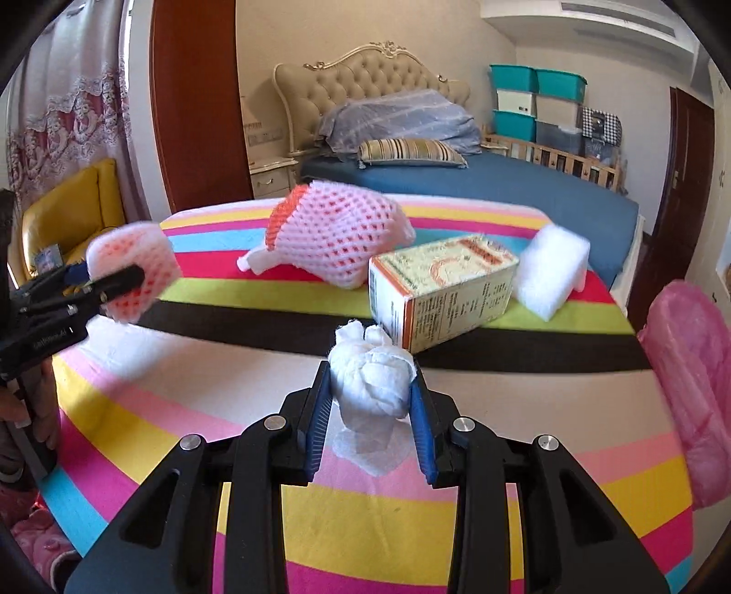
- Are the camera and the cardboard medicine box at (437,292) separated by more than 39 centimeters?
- No.
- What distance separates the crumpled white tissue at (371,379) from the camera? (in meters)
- Approx. 0.102 meters.
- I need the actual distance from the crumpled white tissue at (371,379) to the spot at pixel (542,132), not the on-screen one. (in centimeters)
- Approx. 352.2 centimeters.
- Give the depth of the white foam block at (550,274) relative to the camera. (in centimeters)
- Approx. 19.5 centimeters.
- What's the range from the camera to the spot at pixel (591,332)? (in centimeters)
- Approx. 18.6 centimeters.
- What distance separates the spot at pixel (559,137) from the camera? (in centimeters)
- Approx. 214.5 centimeters.
